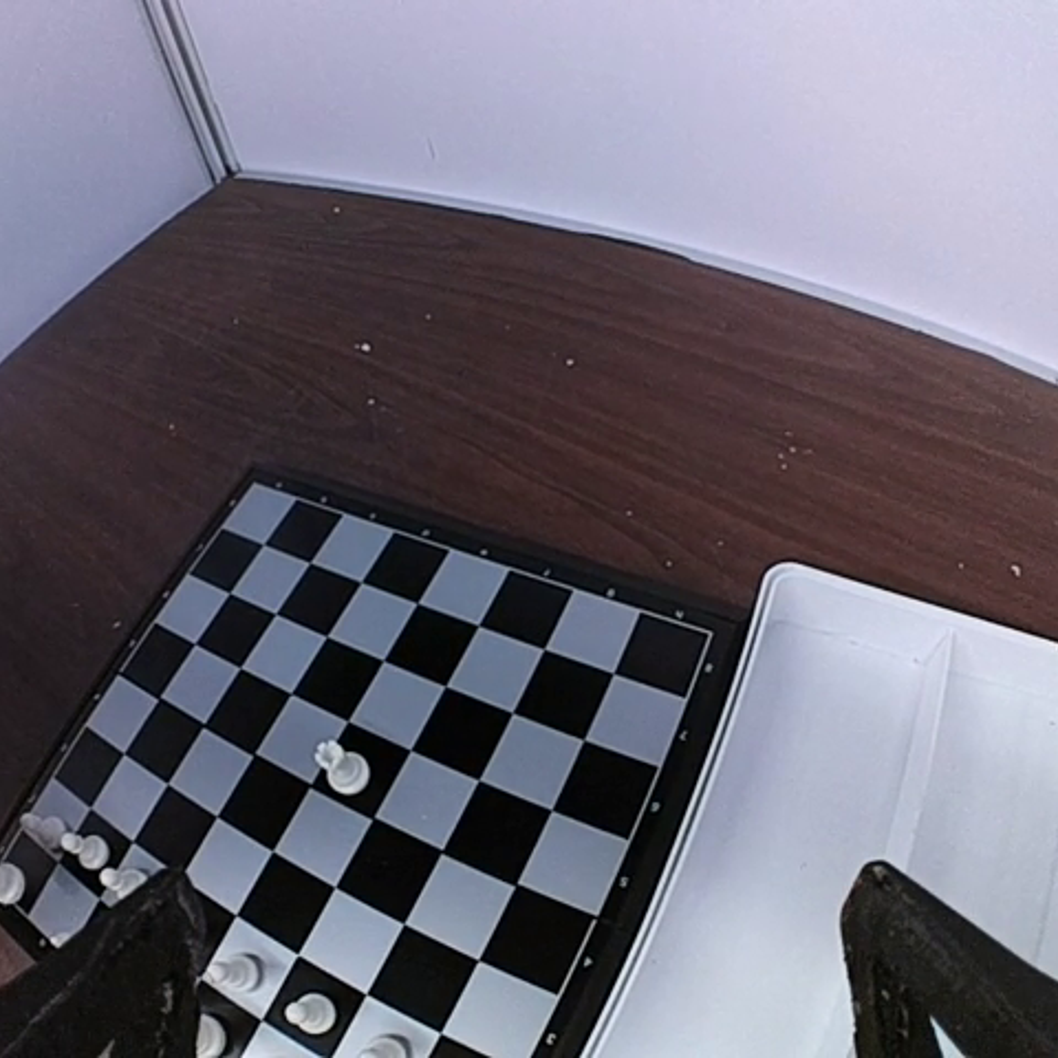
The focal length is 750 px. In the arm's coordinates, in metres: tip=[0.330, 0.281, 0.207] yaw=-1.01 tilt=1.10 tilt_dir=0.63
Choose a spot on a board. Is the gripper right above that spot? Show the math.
Board: at (525, 695)
Spot straight below the gripper: (595, 991)
Error right in the image ≈ -0.022 m
Error up in the image ≈ 0.121 m
Image right, in the arm's axes = (cos(yaw), sin(yaw)) = (cos(-1.01), sin(-1.01)) = (0.532, -0.847)
Image up, in the arm's axes = (-sin(yaw), cos(yaw)) = (0.847, 0.532)
Move = error right · image right + error up · image up = -0.022 · (0.532, -0.847) + 0.121 · (0.847, 0.532) = (0.091, 0.083) m
Goal = tip + move = (0.330, 0.281) + (0.091, 0.083) = (0.421, 0.364) m
Length of the move = √(0.091² + 0.083²) = 0.123 m
Lined up (within 0.02 m)? 0.123 ≥ 0.02, so no
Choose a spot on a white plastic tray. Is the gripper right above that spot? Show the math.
White plastic tray: at (931, 739)
Spot straight below the gripper: (595, 991)
Error right in the image ≈ 0.137 m
Error up in the image ≈ 0.076 m
Image right, in the arm's axes = (cos(yaw), sin(yaw)) = (cos(-1.01), sin(-1.01)) = (0.532, -0.847)
Image up, in the arm's axes = (-sin(yaw), cos(yaw)) = (0.847, 0.532)
Move = error right · image right + error up · image up = 0.137 · (0.532, -0.847) + 0.076 · (0.847, 0.532) = (0.137, -0.076) m
Goal = tip + move = (0.330, 0.281) + (0.137, -0.076) = (0.467, 0.205) m
Length of the move = √(0.137² + (-0.076)²) = 0.157 m
Lined up (within 0.02 m)? 0.157 ≥ 0.02, so no
